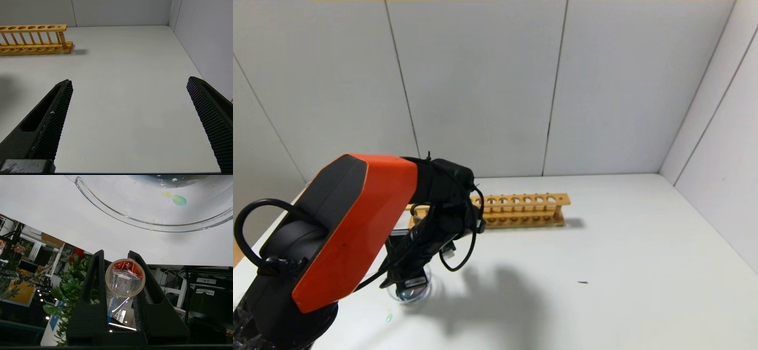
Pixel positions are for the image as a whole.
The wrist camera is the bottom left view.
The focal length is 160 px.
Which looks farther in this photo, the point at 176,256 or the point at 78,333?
the point at 176,256

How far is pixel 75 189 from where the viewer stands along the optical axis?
184mm

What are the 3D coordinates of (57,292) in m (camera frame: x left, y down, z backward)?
(0.922, 0.469, -2.404)

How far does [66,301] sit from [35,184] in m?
2.395

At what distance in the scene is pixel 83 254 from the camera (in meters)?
2.479

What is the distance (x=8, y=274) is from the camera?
254.5 centimetres

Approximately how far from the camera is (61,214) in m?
0.273

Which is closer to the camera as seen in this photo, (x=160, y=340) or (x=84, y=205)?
(x=160, y=340)

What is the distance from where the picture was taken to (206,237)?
19.6 cm

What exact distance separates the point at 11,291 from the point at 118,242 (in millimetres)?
4043

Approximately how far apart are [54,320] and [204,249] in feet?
10.564

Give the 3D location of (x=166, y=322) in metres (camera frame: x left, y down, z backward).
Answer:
(-0.022, 0.027, -0.073)

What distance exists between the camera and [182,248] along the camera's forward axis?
24.6 cm

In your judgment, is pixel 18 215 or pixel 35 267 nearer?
pixel 18 215

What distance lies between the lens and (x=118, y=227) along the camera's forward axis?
0.247m

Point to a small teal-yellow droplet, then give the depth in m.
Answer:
(176, 199), 0.138 m

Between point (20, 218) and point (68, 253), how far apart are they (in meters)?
3.649

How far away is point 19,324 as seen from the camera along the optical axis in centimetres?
377.8
